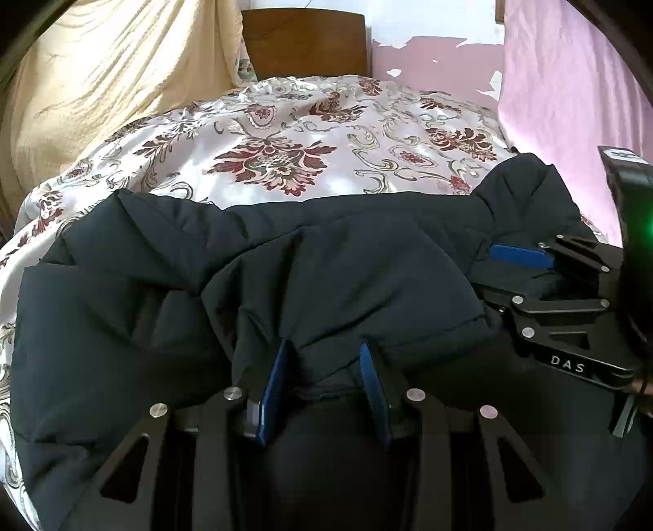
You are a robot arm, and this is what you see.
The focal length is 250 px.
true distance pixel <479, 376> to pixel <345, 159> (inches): 10.8
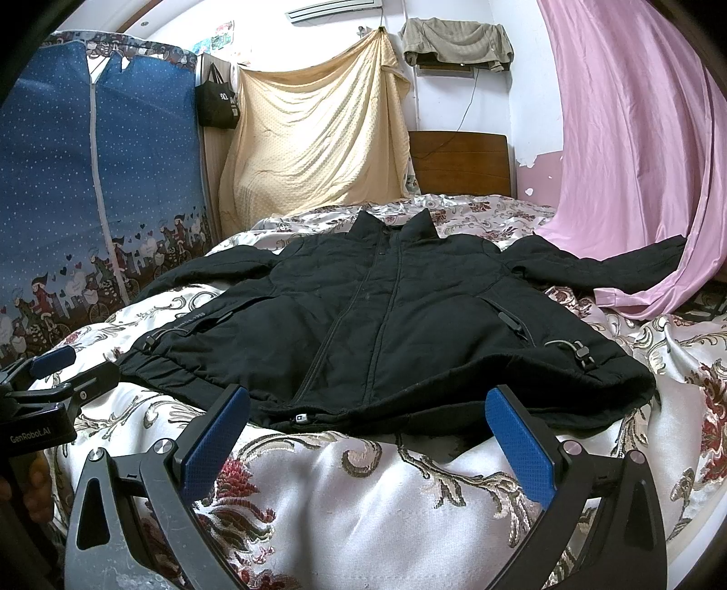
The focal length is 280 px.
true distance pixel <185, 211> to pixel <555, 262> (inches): 59.9
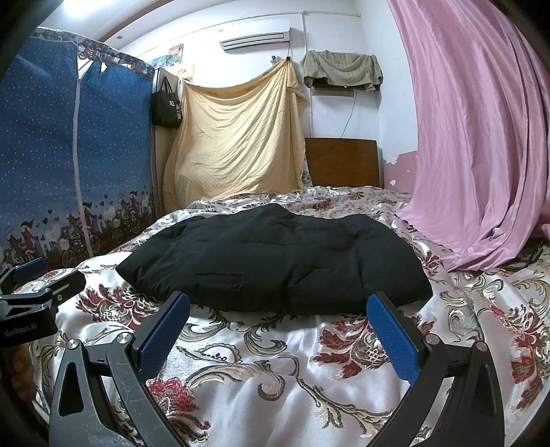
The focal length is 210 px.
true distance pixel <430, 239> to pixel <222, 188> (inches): 53.7
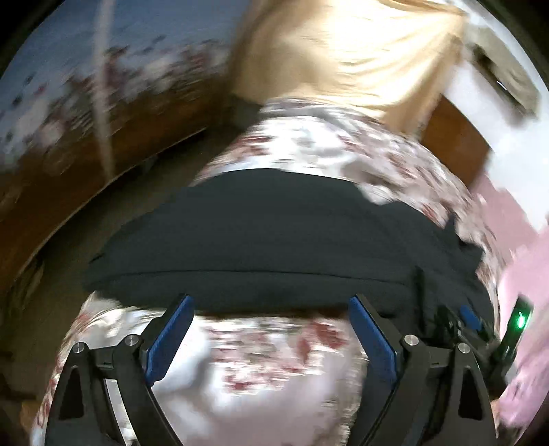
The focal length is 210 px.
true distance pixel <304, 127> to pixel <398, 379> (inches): 18.6
